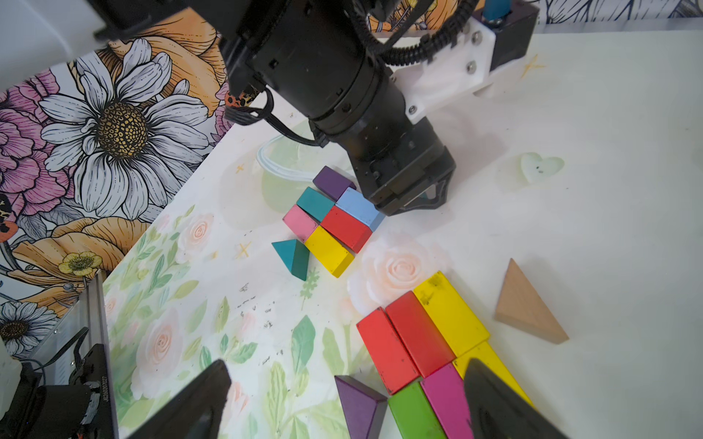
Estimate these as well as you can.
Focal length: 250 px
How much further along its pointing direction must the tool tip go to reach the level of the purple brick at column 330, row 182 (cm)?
That'd be 25.2 cm.

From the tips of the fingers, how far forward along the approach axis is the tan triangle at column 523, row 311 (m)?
Roughly 0.066 m.

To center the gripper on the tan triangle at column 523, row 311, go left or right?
The tan triangle at column 523, row 311? right.

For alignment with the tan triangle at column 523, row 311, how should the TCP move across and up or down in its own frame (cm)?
Move the gripper 12.1 cm to the right and 3.4 cm down.

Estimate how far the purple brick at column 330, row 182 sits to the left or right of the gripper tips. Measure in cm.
That's 2.2 cm to the left.

